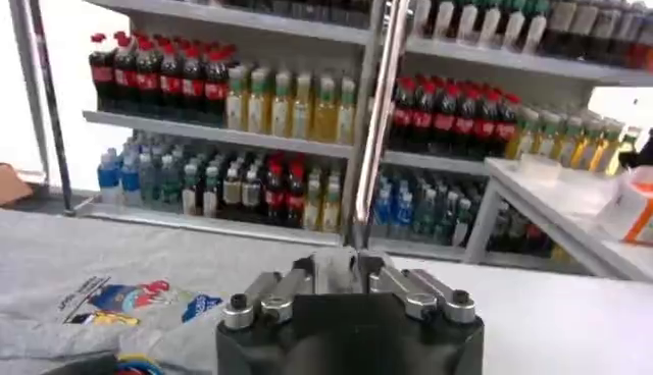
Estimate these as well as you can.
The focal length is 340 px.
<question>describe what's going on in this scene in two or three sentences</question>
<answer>a gripper is reaching out over a white table with a grey printed cloth spread on the left side. behind it are metal shelves stocked with rows of bottled drinks, including dark sodas, yellowish drinks and clear or bluish bottles. another white surface with a few items on it is off to the right.</answer>
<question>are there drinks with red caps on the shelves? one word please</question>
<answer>yes</answer>
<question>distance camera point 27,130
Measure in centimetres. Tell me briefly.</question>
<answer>Point 27,130 lies at roughly 176.9 cm from the camera.</answer>
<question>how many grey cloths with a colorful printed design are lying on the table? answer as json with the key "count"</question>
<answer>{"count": 1}</answer>
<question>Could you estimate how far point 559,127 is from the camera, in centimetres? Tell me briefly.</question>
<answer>The camera sees point 559,127 at a depth of 112.7 cm.</answer>
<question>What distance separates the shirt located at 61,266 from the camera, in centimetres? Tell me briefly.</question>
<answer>The shirt located at 61,266 sits 32.0 cm from the camera.</answer>
